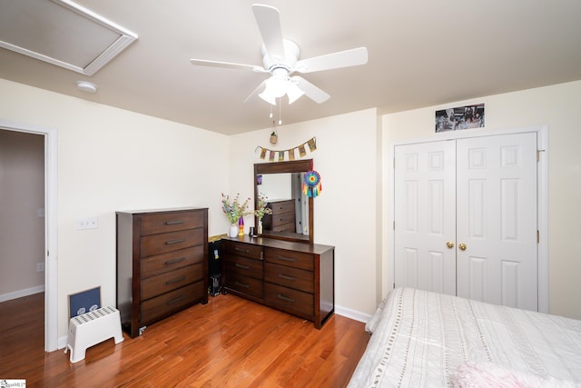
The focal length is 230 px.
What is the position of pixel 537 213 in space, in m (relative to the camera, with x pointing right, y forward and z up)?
(2.28, 2.08, -0.18)

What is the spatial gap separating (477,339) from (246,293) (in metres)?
2.47

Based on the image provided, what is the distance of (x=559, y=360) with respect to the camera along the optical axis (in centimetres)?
110

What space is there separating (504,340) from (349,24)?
76.8 inches

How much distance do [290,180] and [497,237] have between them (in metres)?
2.32

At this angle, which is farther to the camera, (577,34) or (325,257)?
(325,257)

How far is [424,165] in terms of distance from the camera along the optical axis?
2537mm

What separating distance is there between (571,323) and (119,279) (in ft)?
12.5

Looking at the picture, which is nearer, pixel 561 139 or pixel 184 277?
pixel 561 139

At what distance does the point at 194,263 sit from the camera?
2828 mm

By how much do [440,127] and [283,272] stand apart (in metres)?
2.40

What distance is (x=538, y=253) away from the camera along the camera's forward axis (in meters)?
2.07

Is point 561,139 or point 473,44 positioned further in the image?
point 561,139

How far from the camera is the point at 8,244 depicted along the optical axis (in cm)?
306

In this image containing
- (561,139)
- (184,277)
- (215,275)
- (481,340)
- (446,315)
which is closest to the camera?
(481,340)

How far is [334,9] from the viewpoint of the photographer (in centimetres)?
114

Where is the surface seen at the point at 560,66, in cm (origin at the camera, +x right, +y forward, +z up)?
(204, 170, 96)

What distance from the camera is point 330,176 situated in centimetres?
284

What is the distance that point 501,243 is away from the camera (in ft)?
7.25

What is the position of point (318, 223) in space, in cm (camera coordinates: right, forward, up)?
(36, 294, -39)

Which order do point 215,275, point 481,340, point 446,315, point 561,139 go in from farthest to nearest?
point 215,275 → point 561,139 → point 446,315 → point 481,340

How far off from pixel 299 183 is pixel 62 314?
2.81 metres

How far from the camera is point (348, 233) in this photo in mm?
2715
